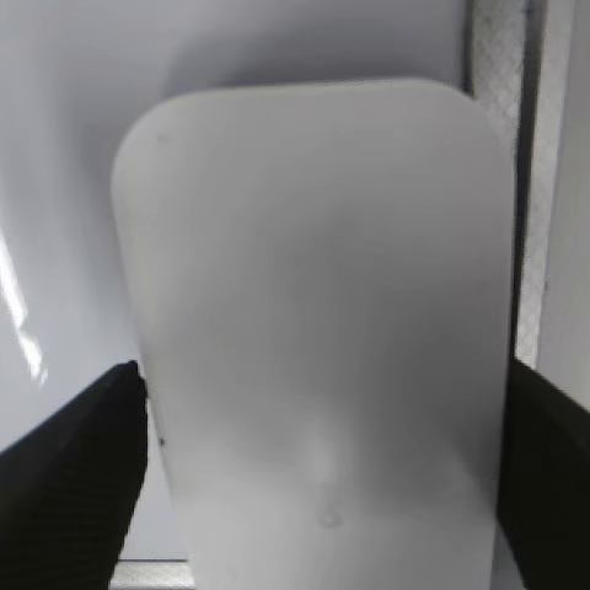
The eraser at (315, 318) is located 3 centimeters from the end effector's fingertips.
